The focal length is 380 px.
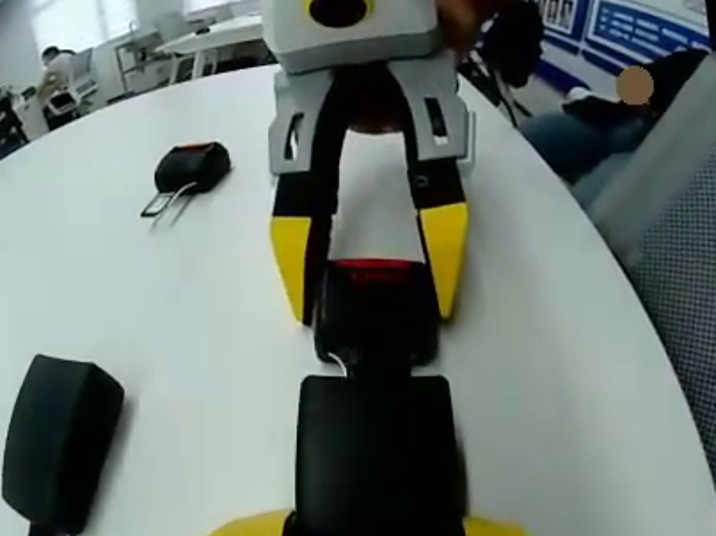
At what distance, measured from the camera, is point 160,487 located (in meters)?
0.114

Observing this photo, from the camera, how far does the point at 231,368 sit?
0.506ft

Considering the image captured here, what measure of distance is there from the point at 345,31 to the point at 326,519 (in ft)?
0.625

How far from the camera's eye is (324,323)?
146 mm

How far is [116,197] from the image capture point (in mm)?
281

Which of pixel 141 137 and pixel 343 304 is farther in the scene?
pixel 141 137

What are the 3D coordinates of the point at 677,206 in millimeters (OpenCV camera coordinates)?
(223, -58, 195)

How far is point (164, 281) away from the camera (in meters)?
0.198

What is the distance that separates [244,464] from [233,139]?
0.991 ft

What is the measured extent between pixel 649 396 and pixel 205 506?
205 mm

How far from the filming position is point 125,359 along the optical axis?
0.522ft

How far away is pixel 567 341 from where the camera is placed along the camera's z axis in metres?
0.160

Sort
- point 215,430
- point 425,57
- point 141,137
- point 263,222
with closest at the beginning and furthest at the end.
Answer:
point 215,430 < point 425,57 < point 263,222 < point 141,137

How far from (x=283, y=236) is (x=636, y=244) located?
0.249m

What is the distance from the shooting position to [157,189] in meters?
0.263

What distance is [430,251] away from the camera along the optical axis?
0.155 metres

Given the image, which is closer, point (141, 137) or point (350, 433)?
point (350, 433)

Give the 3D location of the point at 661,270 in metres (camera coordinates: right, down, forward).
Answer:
(0.211, -0.010, 0.202)

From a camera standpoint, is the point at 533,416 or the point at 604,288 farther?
the point at 604,288

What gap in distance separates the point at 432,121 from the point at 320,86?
0.197 ft

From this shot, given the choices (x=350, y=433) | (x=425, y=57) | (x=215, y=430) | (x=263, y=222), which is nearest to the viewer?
(x=350, y=433)

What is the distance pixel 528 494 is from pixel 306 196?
15.6 centimetres

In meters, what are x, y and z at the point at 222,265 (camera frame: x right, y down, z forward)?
(-0.076, -0.004, 0.203)
